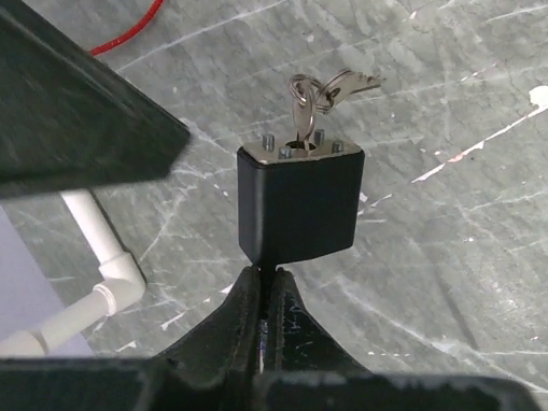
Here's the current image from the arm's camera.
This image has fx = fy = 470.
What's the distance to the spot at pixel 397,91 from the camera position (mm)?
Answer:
287 millimeters
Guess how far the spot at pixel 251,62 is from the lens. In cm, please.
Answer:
33.8 centimeters
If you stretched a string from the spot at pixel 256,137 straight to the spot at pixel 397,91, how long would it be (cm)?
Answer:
11.5 centimeters
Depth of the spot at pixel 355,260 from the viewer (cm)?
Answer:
34.2 centimeters
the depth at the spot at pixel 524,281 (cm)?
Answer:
27.9 centimeters
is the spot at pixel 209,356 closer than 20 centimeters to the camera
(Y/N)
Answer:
Y
